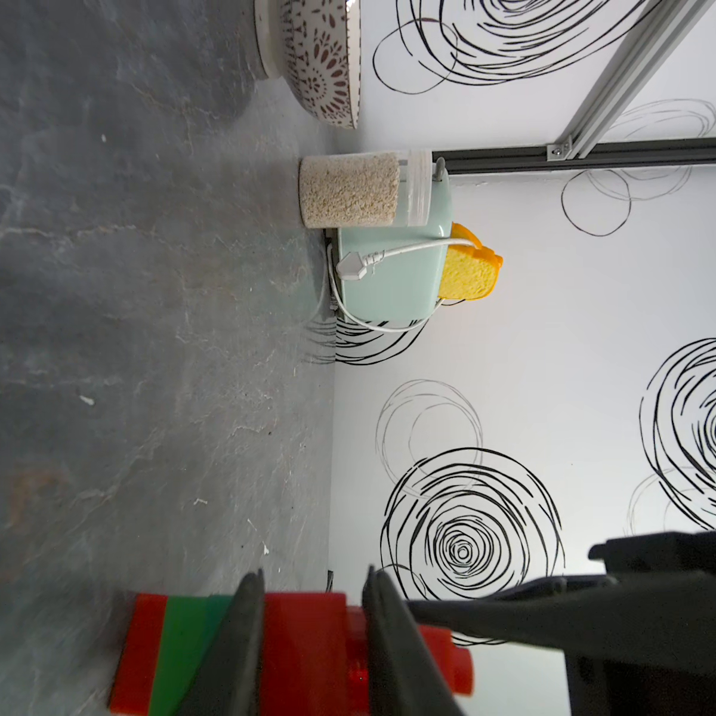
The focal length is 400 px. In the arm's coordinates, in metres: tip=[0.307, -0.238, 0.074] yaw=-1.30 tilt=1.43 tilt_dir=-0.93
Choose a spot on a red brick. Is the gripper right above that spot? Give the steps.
Red brick: pixel (304, 645)
Spot straight below the gripper: (313, 588)
Gap right in the image ≈ -0.008 m
Gap up in the image ≈ -0.007 m
Image right, in the arm's axes = (cos(yaw), sin(yaw)) = (cos(-1.30), sin(-1.30)) = (0.267, -0.964)
Image up, in the arm's axes = (-sin(yaw), cos(yaw)) = (0.964, 0.267)
Move = gap right × image right + gap up × image up = -0.008 × (0.267, -0.964) + (-0.007) × (0.964, 0.267) = (-0.009, 0.006) m
New position = tip + move = (0.307, -0.238) + (-0.009, 0.006) = (0.298, -0.232) m
Distance to move = √((-0.009)² + 0.006²) = 0.011 m
Lined up (within 0.02 m)? 0.011 < 0.02, so yes
